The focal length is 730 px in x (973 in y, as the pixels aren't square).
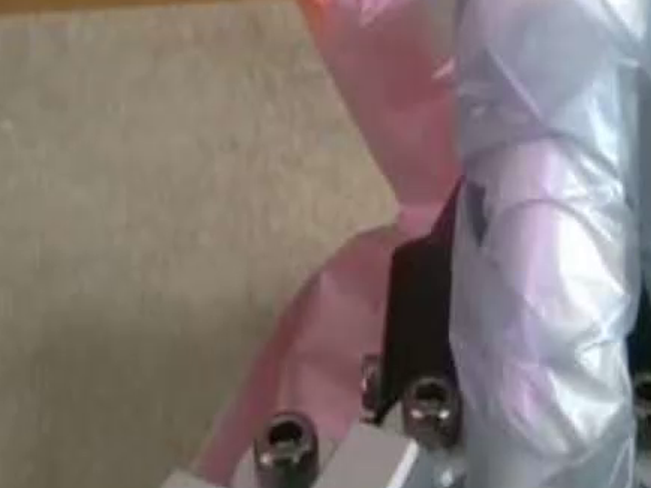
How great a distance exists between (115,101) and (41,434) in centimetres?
14.9

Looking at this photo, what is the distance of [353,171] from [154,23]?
141 millimetres

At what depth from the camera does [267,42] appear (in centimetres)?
47.7

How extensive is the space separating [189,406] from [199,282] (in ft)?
0.173

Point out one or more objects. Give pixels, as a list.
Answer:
- garbage bag [566, 47]

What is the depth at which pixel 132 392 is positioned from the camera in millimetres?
391

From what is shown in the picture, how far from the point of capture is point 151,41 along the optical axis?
18.30 inches

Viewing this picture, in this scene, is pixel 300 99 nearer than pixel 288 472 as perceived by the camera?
No

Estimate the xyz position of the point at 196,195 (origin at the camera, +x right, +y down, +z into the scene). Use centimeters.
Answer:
(-7.2, -2.1, 43.5)

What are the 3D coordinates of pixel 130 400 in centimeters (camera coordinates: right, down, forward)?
(-9.6, 5.9, 39.0)

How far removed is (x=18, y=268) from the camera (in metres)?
0.408

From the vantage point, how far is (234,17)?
0.479m

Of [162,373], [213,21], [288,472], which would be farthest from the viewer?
[213,21]

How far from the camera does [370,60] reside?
140 millimetres

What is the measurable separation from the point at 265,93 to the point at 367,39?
33.2cm

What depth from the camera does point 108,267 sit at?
0.413 metres

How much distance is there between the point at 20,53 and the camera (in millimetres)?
451
